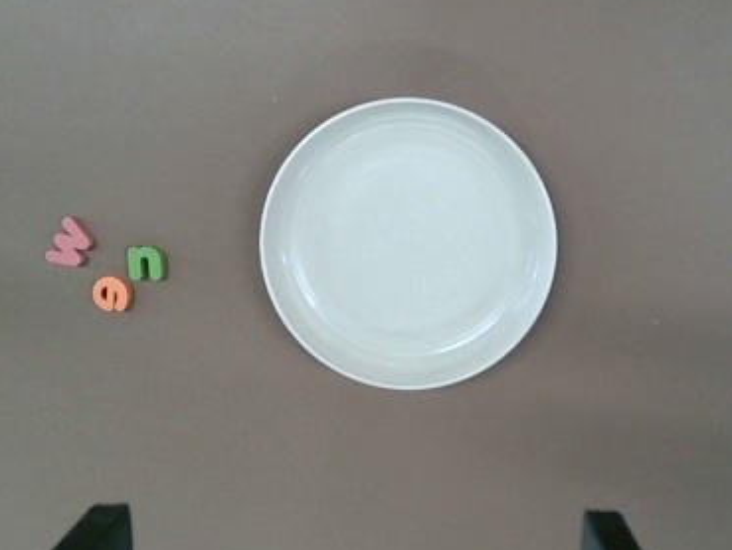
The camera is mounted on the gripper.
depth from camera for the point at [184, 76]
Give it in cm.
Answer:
53
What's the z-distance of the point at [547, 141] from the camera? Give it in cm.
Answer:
51
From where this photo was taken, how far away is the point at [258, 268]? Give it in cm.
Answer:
55
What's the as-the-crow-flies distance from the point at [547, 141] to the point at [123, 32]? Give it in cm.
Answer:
30
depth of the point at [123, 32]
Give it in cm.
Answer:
52
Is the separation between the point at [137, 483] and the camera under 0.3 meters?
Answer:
no
